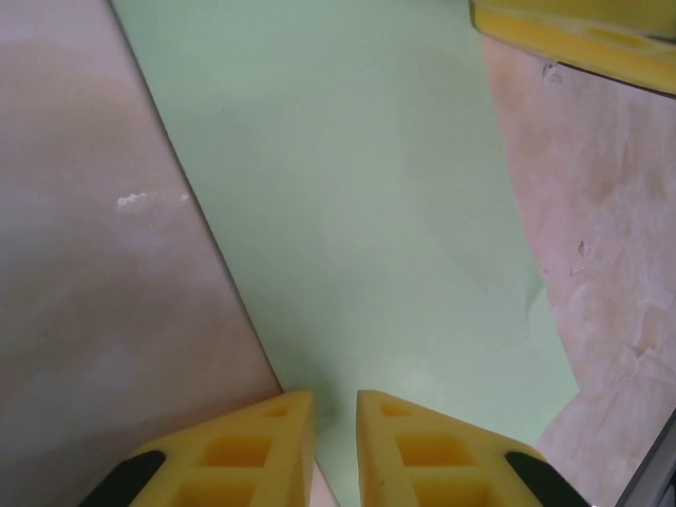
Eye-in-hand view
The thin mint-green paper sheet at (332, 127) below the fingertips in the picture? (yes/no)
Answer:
No.
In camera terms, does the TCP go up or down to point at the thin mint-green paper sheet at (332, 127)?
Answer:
Up.
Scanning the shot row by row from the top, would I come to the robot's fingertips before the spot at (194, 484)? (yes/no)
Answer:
Yes.
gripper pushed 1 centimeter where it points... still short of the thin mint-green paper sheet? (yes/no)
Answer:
Yes.
